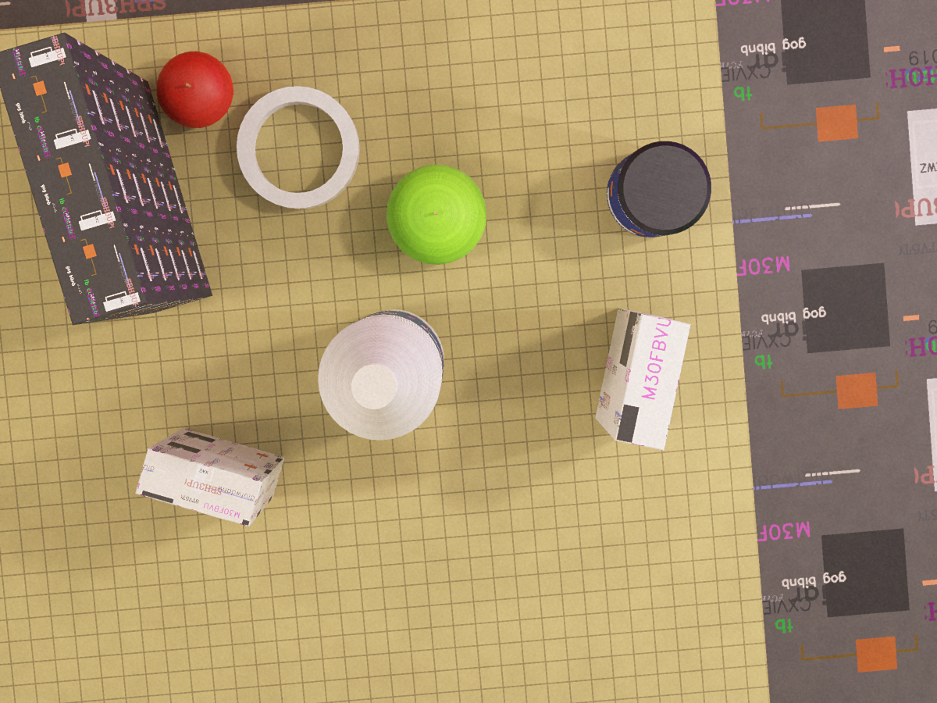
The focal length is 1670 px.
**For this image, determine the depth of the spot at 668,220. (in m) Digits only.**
1.31

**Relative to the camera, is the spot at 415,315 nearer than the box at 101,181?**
No.

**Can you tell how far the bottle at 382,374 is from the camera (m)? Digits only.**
1.11

